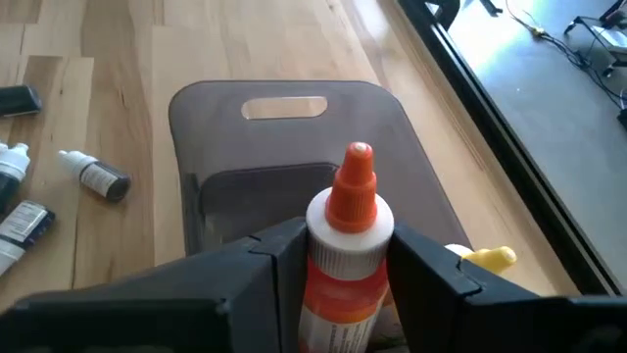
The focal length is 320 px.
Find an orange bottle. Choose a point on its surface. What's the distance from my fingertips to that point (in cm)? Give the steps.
Where the fingertips would meet: at (349, 230), depth ~ 10.9 cm
Orange bottle: at (349, 217), depth ~ 9.0 cm
Ahead = object depth - fingertip depth = 9.0 - 10.9 = -1.9 cm
Right of the fingertips ~ -0.2 cm
Down from the fingertips ~ -0.7 cm
Total distance = sqrt(ahead**2 + right**2 + down**2) = sqrt((-1.9)**2 + (-0.2)**2 + (-0.7)**2) = 2.0 cm
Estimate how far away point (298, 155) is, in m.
0.263
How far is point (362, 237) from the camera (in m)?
0.091
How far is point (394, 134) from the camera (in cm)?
30.4
